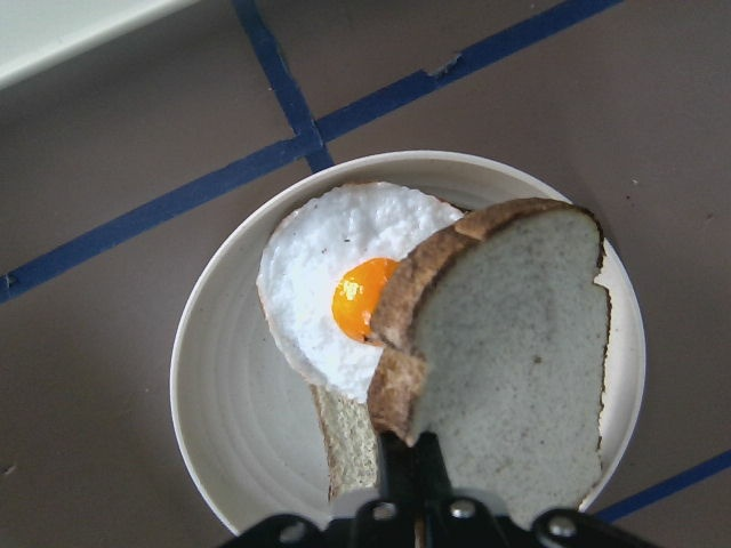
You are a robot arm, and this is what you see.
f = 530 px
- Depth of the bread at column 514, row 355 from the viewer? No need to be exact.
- Roughly 16 centimeters from the viewpoint.
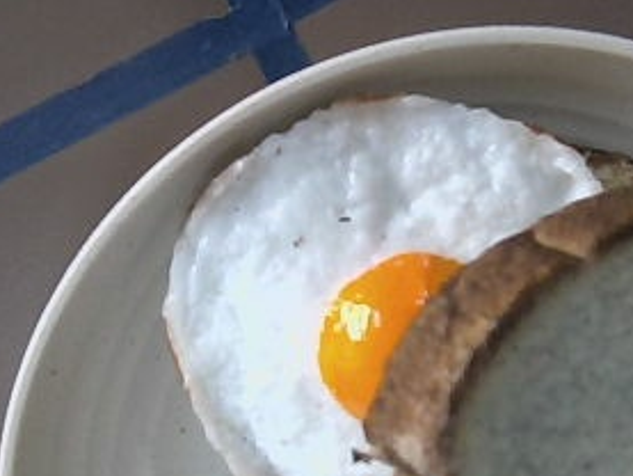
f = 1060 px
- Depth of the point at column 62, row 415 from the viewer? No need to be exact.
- Roughly 21 centimeters from the viewpoint.
